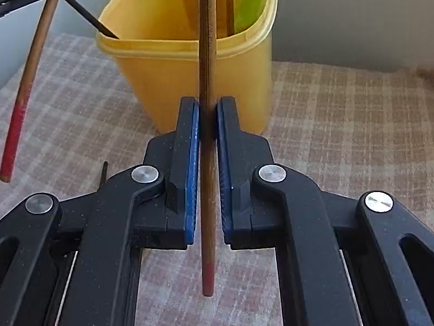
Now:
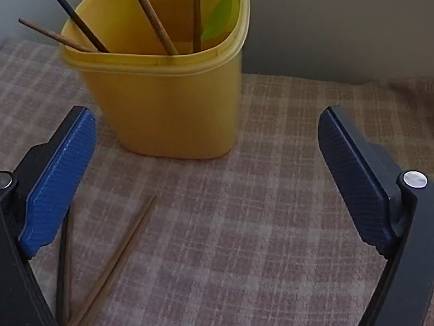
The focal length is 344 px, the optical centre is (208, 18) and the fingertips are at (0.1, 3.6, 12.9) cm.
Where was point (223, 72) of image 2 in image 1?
[252, 56]
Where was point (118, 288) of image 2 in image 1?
[147, 267]
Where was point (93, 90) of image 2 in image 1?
[129, 78]
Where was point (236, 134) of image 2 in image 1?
[266, 119]
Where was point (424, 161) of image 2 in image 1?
out of view
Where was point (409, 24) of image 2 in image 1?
out of view
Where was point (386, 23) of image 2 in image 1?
[414, 9]
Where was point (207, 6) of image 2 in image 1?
out of view
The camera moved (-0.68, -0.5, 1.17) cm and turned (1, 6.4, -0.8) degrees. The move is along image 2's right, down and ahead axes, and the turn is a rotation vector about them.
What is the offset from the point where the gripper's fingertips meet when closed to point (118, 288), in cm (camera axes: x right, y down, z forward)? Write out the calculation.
Same point in image 1: (147, 267)
Lens distortion: too large to triangulate
Depth ≈ 20.0 cm
Right of the camera ≈ -7.0 cm
Down from the camera ≈ 21.1 cm
Offset = (right, down, depth) - fingertips = (-7.0, 21.1, 20.0) - (0.1, 3.6, 12.9) = (-7.1, 17.5, 7.1) cm
Would the fingertips close on that exact spot? no
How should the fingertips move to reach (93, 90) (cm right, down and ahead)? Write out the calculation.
Same point in image 1: (129, 78)
Lens distortion: small
Without the rotation = (129, 78) rotated by (-1, -6.4, 0.8) degrees = (86, 85)
Shift in x = 86 - 93 = -7 px, too small to triangulate
Depth ≈ 25.4 cm
Right of the camera ≈ -9.0 cm
Down from the camera ≈ 5.7 cm
Offset = (right, down, depth) - fingertips = (-9.0, 5.7, 25.4) - (0.1, 3.6, 12.9) = (-9.1, 2.1, 12.5) cm
Would the fingertips close on that exact spot? no
